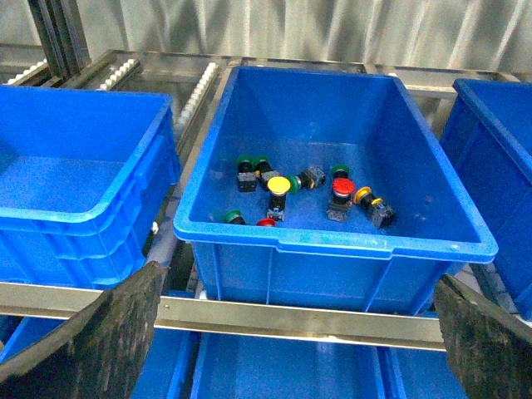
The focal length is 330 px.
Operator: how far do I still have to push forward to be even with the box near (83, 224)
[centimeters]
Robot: 22.9
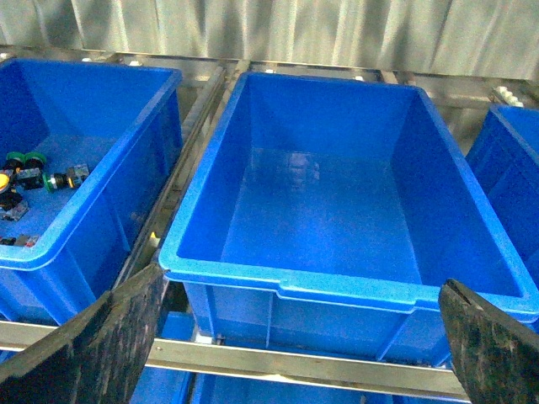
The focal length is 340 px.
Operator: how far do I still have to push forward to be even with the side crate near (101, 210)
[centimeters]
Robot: 28.4
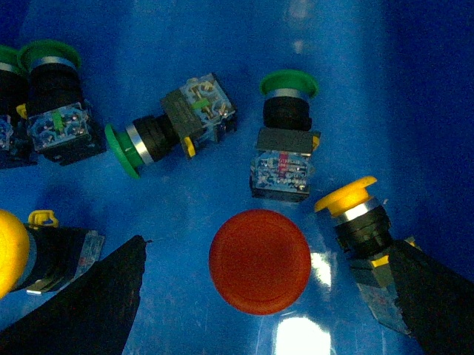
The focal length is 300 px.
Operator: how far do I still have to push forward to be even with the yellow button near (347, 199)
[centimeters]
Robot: 5.6
